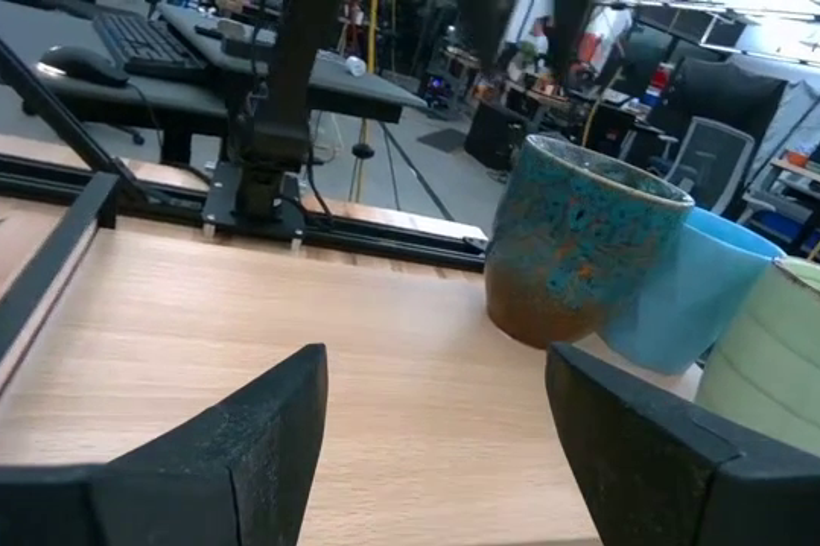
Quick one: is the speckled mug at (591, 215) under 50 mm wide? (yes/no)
no
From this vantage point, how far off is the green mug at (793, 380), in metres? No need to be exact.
Its depth is about 0.22 m.
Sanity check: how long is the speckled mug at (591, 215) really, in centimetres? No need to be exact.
I'd say 13 cm.
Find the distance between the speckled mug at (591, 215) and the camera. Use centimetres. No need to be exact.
25 cm from the camera.
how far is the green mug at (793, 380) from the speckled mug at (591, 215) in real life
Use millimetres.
Around 118 mm, point to point.
